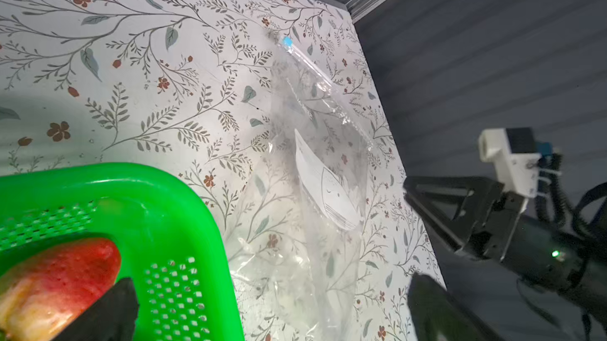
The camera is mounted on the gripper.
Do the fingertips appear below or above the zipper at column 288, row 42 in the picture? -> below
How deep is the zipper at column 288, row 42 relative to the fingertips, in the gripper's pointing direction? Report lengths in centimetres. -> 40.1
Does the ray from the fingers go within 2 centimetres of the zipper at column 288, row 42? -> nope
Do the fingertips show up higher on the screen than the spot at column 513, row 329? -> yep
